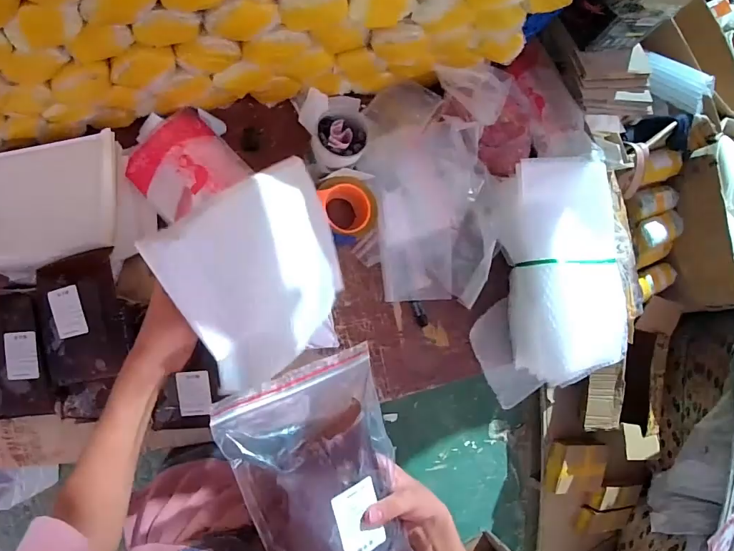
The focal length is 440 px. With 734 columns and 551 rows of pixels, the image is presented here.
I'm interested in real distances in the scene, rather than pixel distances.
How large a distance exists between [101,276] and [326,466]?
396 mm

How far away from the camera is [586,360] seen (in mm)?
725

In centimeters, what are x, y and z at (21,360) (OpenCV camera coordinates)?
(-47.3, 11.8, 46.6)

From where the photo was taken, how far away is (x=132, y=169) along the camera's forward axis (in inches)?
24.73

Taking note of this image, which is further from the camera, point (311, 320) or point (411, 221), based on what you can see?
point (411, 221)

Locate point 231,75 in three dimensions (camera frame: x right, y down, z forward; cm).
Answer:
(-18.8, -30.6, 59.5)

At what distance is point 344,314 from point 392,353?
107mm

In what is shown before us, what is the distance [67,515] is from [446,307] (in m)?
0.657

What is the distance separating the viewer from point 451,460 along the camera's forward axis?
59.49 inches

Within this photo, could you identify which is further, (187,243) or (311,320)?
(311,320)

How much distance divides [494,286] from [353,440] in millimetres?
517

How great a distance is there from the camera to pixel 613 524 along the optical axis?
57.71 inches

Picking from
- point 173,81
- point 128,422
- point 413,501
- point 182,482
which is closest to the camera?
point 128,422

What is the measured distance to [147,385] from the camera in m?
0.342

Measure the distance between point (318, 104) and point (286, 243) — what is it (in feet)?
1.168

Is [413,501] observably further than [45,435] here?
No

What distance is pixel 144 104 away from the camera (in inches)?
23.10

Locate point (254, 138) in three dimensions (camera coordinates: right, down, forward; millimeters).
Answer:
(-179, -230, 691)

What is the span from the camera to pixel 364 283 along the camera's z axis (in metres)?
0.747

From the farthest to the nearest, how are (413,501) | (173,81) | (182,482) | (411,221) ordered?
(411,221) → (173,81) → (182,482) → (413,501)

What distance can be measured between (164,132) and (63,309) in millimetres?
333

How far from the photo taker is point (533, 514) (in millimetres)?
1580

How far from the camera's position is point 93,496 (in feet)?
0.977
